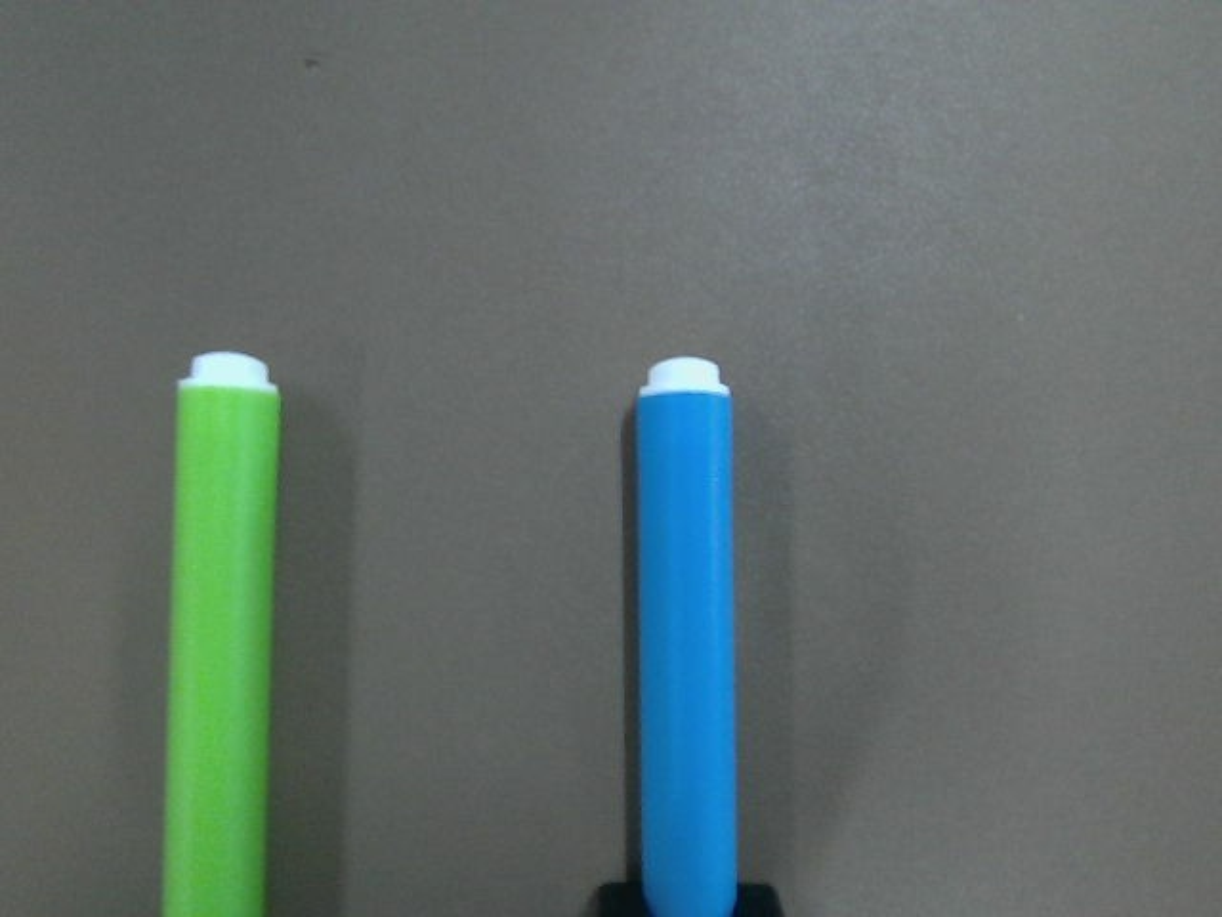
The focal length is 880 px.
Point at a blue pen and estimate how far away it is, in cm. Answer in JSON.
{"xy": [690, 845], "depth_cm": 14.0}
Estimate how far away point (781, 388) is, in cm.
15.8
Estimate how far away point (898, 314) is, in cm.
15.9
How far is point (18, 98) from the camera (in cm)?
15.7
